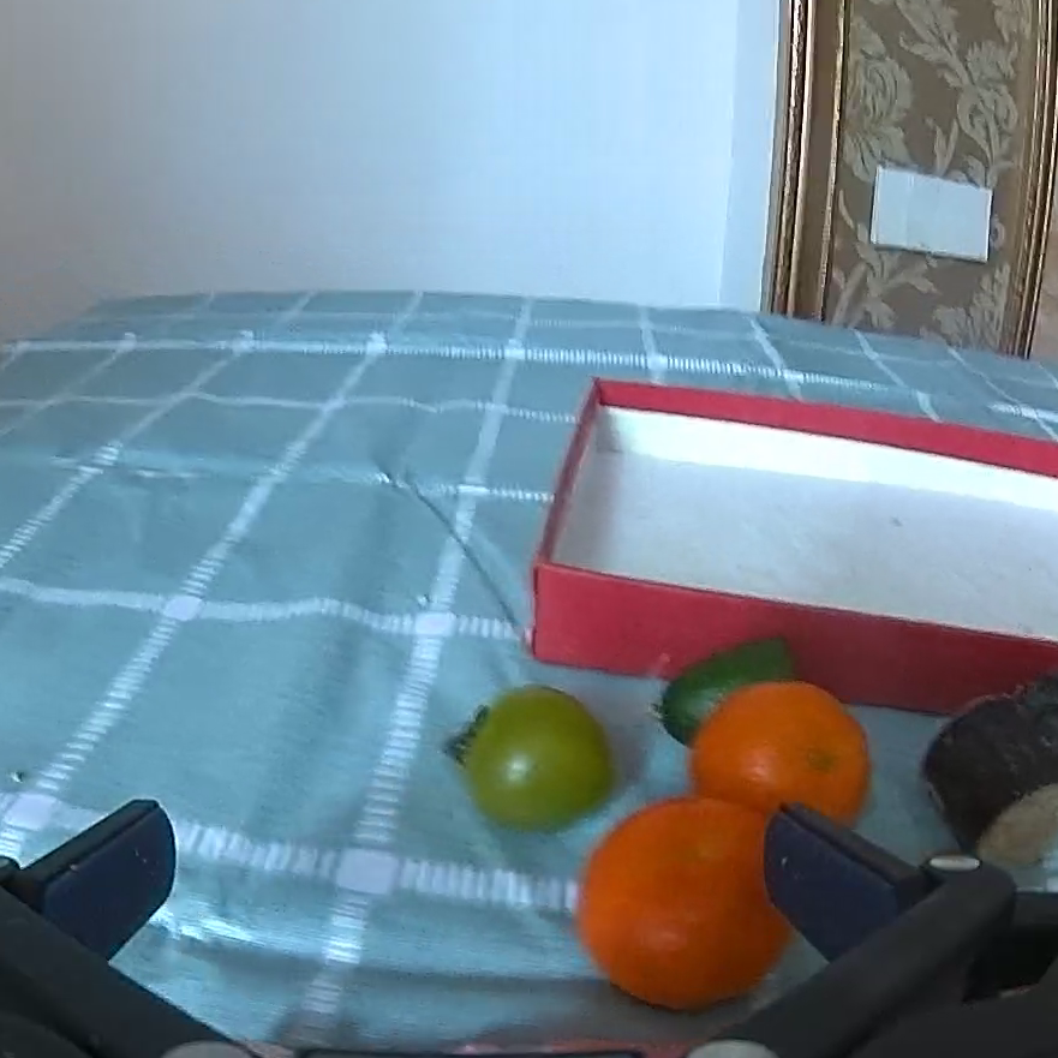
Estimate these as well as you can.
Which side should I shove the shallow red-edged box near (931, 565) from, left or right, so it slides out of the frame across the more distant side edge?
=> Right
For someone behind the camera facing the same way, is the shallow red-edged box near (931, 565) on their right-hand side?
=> Yes
